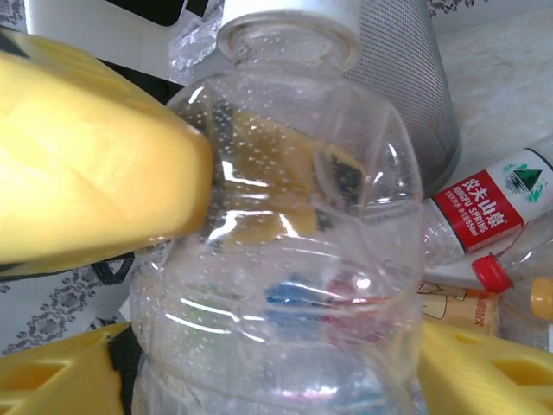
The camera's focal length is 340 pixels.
From where the picture was taken, the point at column 428, row 359 is about 87 millimetres away.
Of the point at column 226, row 398 and the point at column 429, row 292, the one in front from the camera's view is the point at column 226, row 398.
Seen from the camera, the point at column 54, row 181 lies at a depth of 50 millimetres.
The point at column 530, row 15 sits deeper in the scene than the point at column 47, row 389, by 430 millimetres.
